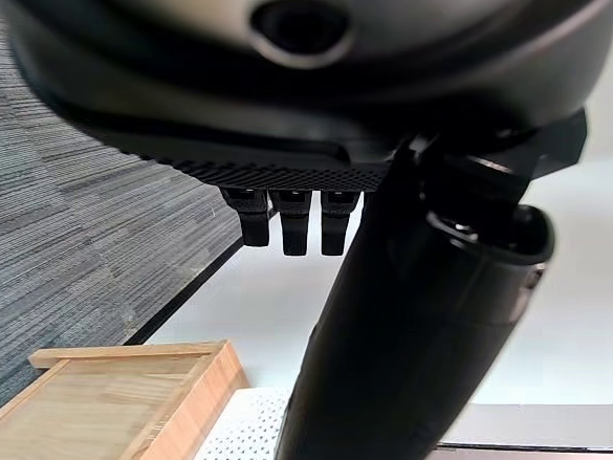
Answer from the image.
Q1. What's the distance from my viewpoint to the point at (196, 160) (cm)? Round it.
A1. 7 centimetres

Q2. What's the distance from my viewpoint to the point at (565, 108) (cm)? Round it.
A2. 5 centimetres

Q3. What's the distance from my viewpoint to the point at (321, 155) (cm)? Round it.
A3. 6 centimetres

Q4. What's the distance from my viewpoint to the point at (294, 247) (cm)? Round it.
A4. 20 centimetres

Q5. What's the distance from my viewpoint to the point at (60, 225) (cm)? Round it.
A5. 74 centimetres

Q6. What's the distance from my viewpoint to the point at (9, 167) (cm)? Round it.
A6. 67 centimetres

